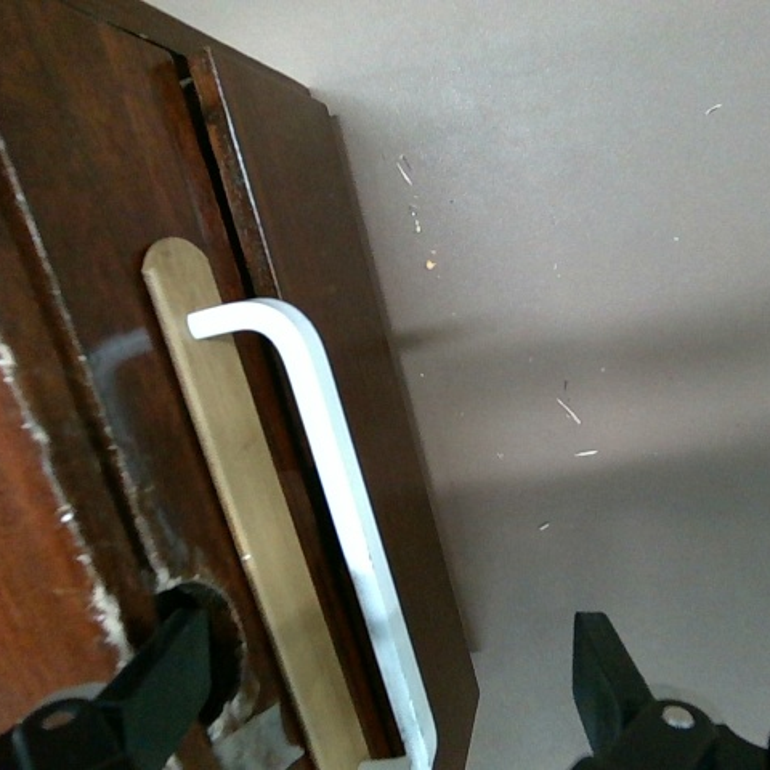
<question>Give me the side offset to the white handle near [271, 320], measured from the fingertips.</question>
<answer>Left by 3.1 cm</answer>
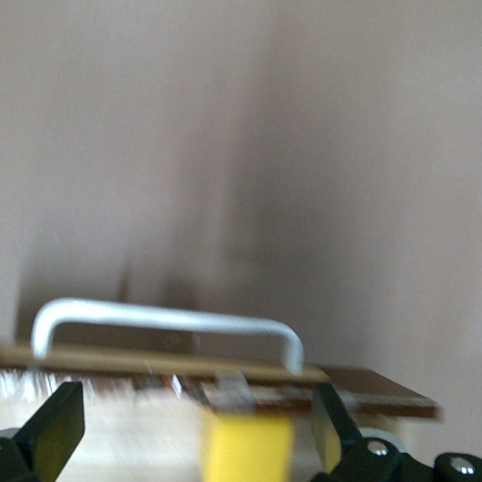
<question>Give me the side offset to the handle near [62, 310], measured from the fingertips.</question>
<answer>Left by 11.3 cm</answer>
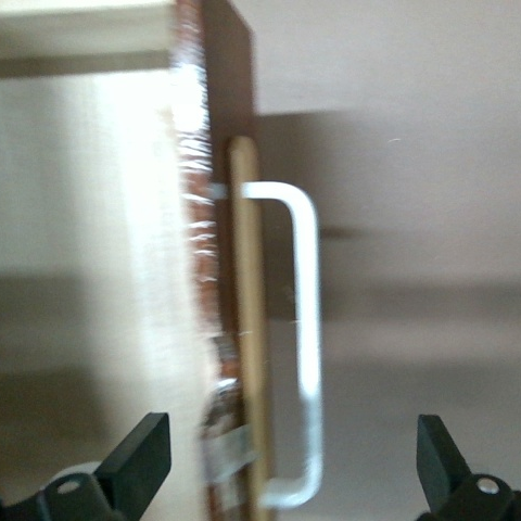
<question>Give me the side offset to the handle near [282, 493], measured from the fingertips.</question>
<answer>Left by 1.1 cm</answer>
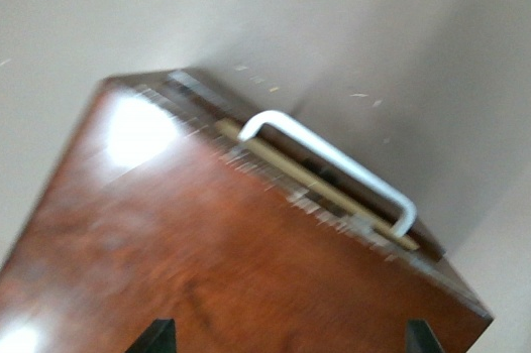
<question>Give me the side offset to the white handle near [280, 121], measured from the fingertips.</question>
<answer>Left by 1.9 cm</answer>
